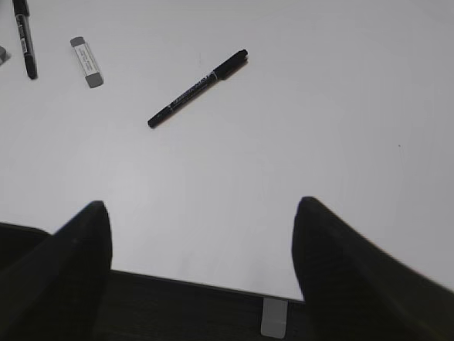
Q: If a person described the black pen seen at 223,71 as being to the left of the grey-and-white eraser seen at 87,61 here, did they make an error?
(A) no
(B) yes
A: (B) yes
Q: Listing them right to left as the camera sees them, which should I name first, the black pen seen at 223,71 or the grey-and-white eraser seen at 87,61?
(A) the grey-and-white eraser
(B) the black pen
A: (B) the black pen
